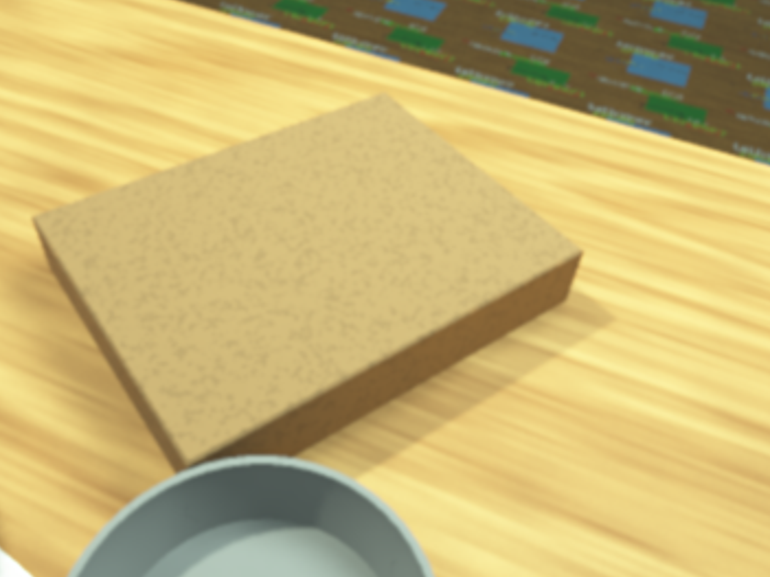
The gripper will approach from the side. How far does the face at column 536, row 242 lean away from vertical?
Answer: 90 degrees
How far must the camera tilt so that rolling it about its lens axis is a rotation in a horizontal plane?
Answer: 44 degrees
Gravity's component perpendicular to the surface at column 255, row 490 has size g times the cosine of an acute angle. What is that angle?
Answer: 73 degrees
